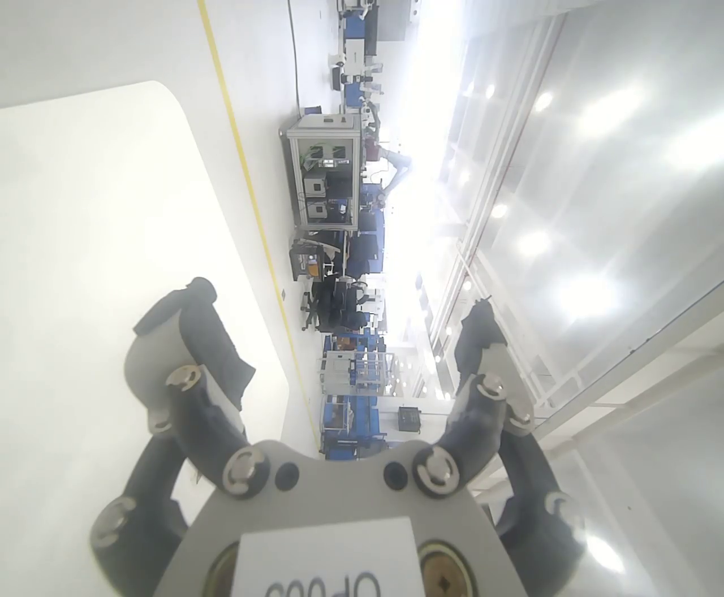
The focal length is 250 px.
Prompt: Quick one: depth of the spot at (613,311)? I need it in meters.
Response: 4.116 meters

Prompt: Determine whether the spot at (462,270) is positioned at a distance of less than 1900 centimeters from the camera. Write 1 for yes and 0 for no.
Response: 1

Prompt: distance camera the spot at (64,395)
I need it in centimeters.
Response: 23.5 centimeters

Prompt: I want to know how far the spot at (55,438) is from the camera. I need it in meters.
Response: 0.227 meters

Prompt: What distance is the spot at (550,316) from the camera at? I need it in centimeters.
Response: 526.1 centimeters

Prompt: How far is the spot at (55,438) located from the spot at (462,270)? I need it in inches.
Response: 331.7 inches

